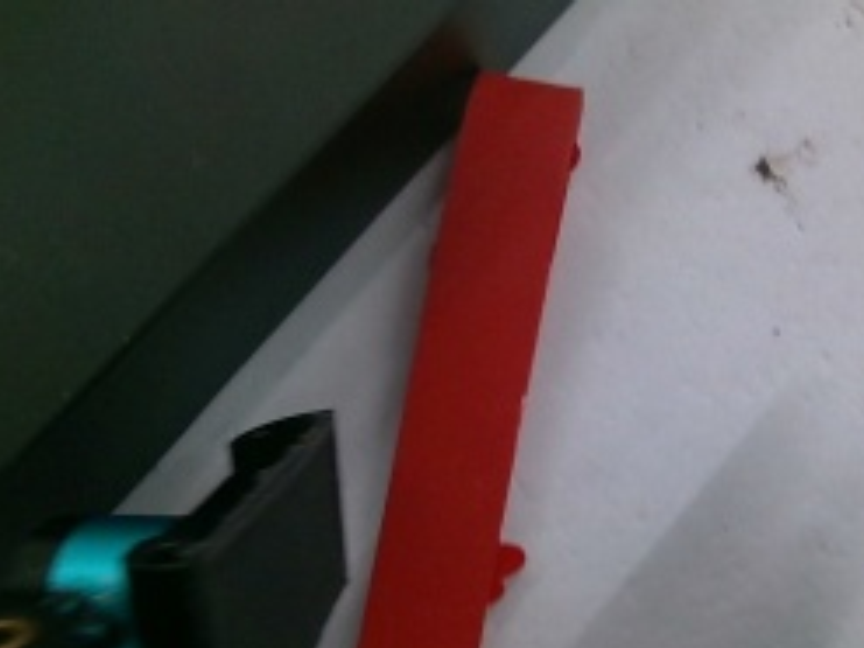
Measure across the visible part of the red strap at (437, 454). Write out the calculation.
True size ≈ 1.5 cm
Endpoints: (399, 447), (509, 468)
Size in pixels = √((509 - 399)² + (468 - 447)²) = 112 px
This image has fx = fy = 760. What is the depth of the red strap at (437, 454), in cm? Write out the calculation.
Depth = focal length × true size / size in pixels = 760 × 1.5 / 112 = 10.2 cm
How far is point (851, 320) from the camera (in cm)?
12.7
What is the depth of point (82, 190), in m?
0.114
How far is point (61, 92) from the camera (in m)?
0.117
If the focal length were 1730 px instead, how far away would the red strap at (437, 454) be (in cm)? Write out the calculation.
Depth = focal length × true size / size in pixels = 1730 × 1.5 / 112 = 23.2 cm
